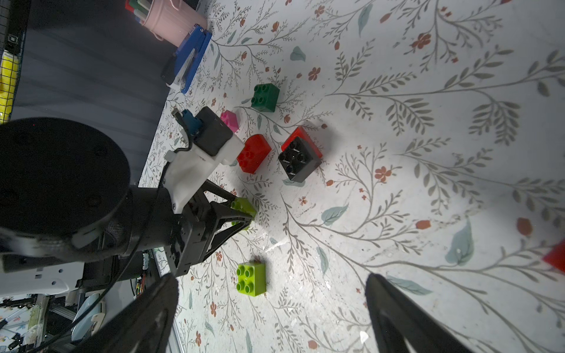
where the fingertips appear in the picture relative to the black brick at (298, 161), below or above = Below.
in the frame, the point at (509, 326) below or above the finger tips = Below.
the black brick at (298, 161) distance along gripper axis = 0.121 meters.
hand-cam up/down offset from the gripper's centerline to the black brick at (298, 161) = 0.009 meters up.
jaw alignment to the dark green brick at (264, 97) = 0.015 meters left; 0.053 meters up.
